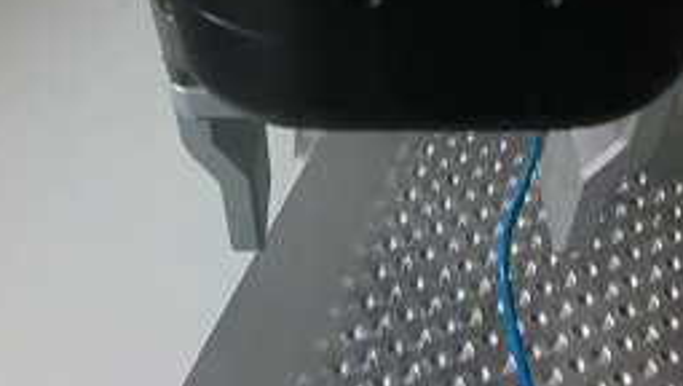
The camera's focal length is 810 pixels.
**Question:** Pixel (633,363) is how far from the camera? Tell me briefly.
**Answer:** About 0.37 m from the camera.

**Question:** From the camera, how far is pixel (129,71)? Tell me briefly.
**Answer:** Somewhere near 1.67 m.

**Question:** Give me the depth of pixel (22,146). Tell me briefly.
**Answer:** The depth is 1.49 m.

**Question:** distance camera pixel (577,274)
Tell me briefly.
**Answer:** It's 0.41 m away.

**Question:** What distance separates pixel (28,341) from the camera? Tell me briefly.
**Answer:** About 1.19 m.

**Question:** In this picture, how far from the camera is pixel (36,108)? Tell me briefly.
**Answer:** 1.57 m, roughly.

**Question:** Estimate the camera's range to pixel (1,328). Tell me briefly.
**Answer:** It's about 1.20 m away.

